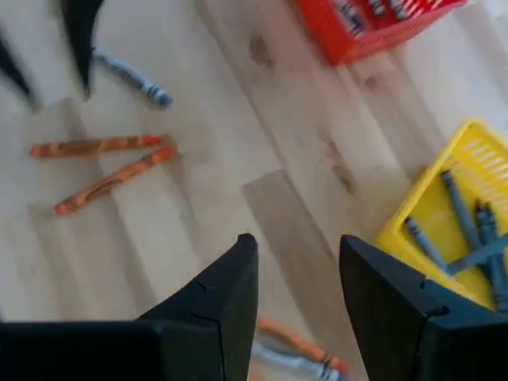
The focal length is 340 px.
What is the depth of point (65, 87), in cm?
26.6
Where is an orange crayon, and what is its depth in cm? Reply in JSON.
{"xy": [132, 169], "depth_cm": 25.5}
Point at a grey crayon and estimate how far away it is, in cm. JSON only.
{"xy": [115, 65], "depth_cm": 26.9}
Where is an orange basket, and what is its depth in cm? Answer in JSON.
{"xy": [386, 32], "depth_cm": 25.5}
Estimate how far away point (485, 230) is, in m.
0.28
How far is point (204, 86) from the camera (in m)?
0.28
